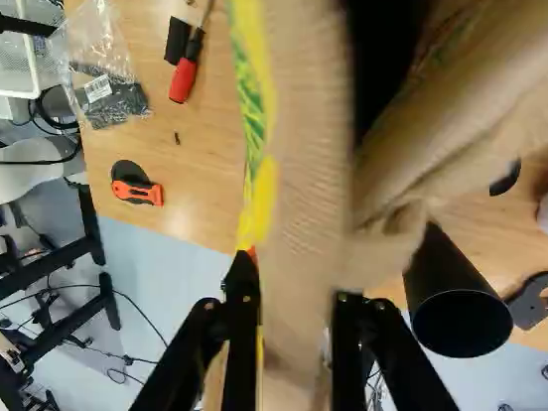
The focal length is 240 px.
estimated depth of pixel 192,110	15.8 inches
the red-handled screwdriver located at 186,71–pixel 92,21 distance	7.6 inches
measured depth of the red-handled screwdriver located at 186,71	14.2 inches
nearer to lens (pixel 50,39 / pixel 119,254)	Pixel 50,39
pixel 64,188 camera distance	63.3 inches
pixel 181,57–pixel 119,254 distance	66.8 inches
